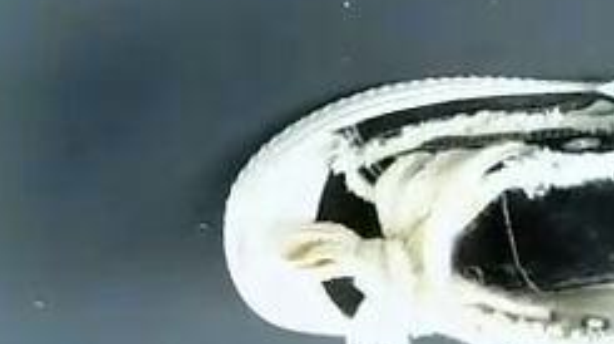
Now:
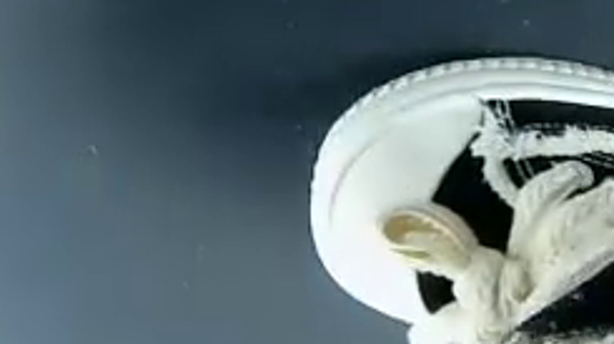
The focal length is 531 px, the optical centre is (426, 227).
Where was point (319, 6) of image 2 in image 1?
[193, 109]
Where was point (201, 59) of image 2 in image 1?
[113, 185]
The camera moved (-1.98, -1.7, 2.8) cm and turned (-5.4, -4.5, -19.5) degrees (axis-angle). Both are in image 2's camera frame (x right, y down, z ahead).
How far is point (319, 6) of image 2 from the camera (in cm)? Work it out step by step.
In image 1: (193, 109)
Lens distortion: too large to triangulate
Estimated depth ≈ 19.6 cm
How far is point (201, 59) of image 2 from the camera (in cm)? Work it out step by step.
In image 1: (113, 185)
Lens distortion: too large to triangulate
Estimated depth ≈ 21.0 cm
